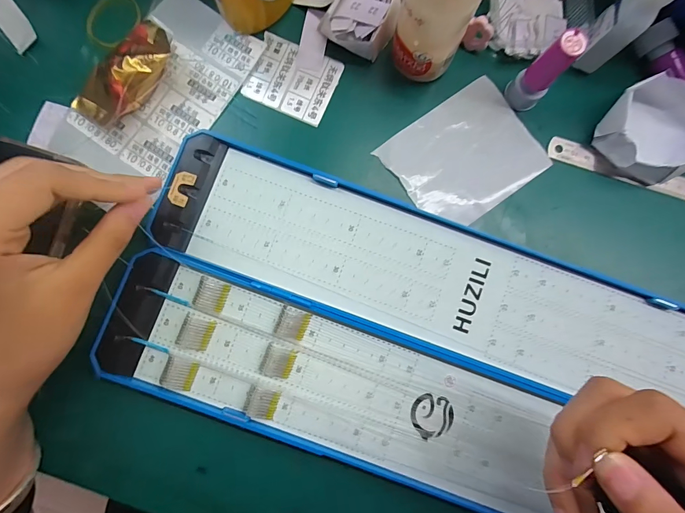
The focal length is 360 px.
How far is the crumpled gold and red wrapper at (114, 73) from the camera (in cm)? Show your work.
Edge pixels: (161, 28), (91, 122)
Physical size ≈ 8.0 cm
Size in the image = √((161 − 91)² + (122 − 28)²) = 117 px
Depth = focal length × physical size ÷ size in the image = 360 × 8.0 ÷ 117 = 24.6 cm
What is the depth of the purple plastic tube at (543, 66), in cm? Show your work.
Edge pixels: (510, 106), (584, 32)
Physical size ≈ 6.8 cm
Size in the image = √((584 − 510)² + (106 − 32)²) = 105 px
Depth = focal length × physical size ÷ size in the image = 360 × 6.8 ÷ 105 = 23.3 cm
